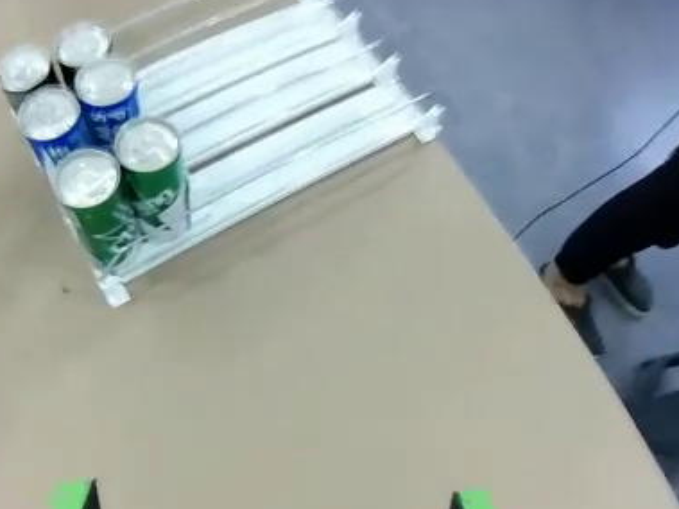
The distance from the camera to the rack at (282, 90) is 26.8 inches.
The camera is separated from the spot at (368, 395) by 22.5 inches.
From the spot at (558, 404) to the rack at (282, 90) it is 16.9 inches.
